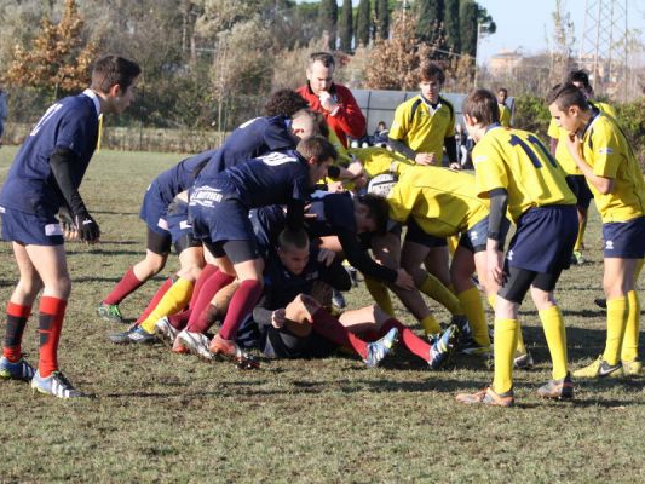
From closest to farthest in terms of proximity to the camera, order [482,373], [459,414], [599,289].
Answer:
1. [459,414]
2. [482,373]
3. [599,289]

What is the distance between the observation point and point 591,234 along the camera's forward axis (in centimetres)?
2899

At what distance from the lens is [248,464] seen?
878 cm

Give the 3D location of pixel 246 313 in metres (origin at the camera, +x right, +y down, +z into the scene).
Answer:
(-0.45, 0.42, 11.87)

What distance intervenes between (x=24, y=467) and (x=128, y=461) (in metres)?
0.47

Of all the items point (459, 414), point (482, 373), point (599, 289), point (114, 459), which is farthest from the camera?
point (599, 289)

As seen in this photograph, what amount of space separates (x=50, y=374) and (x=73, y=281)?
25.1 ft

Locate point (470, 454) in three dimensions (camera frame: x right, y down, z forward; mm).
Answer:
(676, 972, 9240)

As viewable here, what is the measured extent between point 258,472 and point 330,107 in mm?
8558

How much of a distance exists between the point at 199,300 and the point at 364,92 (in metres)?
54.1

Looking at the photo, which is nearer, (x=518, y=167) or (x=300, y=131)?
(x=518, y=167)

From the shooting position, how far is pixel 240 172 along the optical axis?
11908 mm

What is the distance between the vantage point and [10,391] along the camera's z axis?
10981 millimetres

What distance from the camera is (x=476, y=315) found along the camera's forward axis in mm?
13927

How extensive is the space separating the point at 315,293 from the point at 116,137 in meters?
59.1

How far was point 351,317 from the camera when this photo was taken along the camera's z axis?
13.1 metres

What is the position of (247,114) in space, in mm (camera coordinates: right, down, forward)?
(-2955, -5029, 79571)

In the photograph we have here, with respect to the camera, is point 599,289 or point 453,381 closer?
point 453,381

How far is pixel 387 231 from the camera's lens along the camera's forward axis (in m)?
13.7

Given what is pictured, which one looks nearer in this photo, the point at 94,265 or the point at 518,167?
the point at 518,167

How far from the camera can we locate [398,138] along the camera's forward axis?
18.6 metres

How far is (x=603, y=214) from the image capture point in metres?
13.0

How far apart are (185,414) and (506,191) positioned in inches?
81.5
